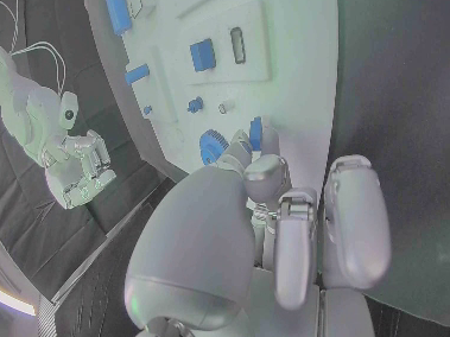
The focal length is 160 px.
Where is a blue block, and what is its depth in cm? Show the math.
Pixel: (202, 52)
Opposite edges: (200, 43), (206, 67)
Size in pixels = √((206 − 200)² + (67 − 43)²) = 25 px
True size ≈ 1.9 cm
Distance = focal length × true size ÷ size in pixels = 160 × 1.9 ÷ 25 = 12.2 cm
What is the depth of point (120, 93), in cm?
45.2
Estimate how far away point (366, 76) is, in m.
0.08
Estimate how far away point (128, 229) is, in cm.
97.8
